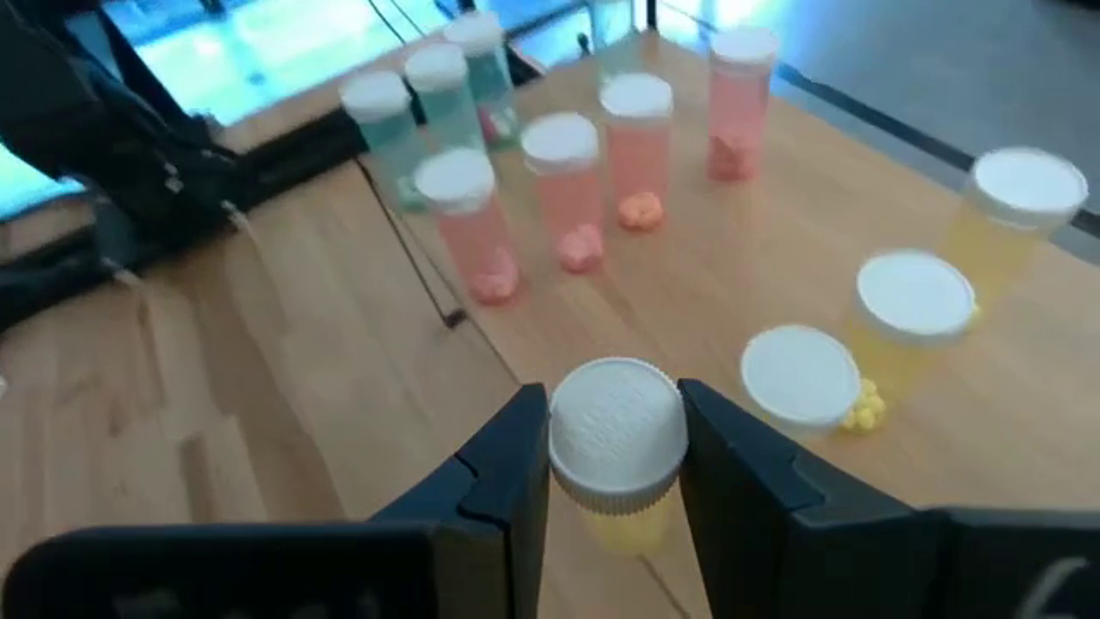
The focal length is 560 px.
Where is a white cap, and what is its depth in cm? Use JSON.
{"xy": [616, 404], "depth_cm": 9.8}
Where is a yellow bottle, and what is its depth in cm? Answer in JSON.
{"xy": [1025, 191], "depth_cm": 15.1}
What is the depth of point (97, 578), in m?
0.036
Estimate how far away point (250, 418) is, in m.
0.392
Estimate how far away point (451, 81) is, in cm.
24.2
